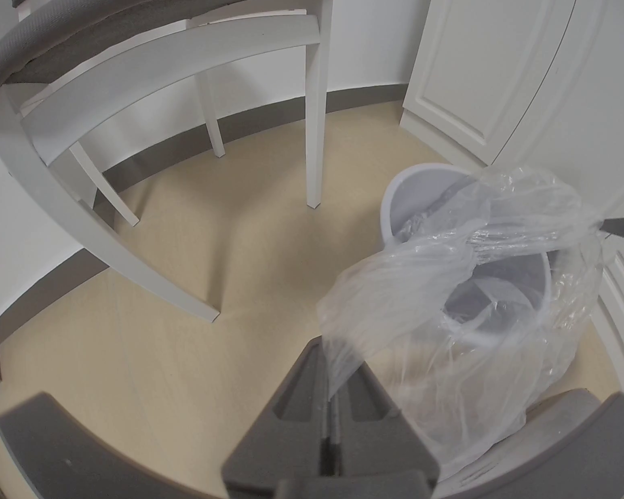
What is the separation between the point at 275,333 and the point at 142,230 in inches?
17.30

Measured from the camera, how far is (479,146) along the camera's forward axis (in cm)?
47.9

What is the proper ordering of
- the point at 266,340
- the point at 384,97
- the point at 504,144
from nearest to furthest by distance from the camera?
the point at 266,340 → the point at 504,144 → the point at 384,97

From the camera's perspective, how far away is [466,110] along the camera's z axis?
451 mm

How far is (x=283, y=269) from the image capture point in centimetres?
42.3

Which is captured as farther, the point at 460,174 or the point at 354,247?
the point at 354,247

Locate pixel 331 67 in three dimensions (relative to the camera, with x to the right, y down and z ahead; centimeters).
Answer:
(5.9, -66.1, 59.8)

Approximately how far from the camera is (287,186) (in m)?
0.54

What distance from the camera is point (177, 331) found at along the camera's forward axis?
0.36 meters

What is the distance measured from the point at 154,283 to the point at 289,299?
9.27 inches

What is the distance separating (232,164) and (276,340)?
507 mm

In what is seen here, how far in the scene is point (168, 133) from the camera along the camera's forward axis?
508 millimetres

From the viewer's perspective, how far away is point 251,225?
0.48m

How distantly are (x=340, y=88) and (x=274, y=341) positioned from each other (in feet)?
2.92

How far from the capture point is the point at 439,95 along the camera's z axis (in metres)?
0.50

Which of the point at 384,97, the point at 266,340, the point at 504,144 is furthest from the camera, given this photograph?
the point at 384,97

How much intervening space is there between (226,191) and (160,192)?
0.22 metres

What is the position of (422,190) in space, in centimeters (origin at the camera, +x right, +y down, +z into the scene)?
(15.2, -8.0, 25.7)

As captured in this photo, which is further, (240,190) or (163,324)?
(240,190)

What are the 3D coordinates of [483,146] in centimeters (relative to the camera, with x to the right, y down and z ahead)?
(52.1, -30.7, 46.9)

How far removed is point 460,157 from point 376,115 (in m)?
0.41

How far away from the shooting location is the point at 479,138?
0.47 m
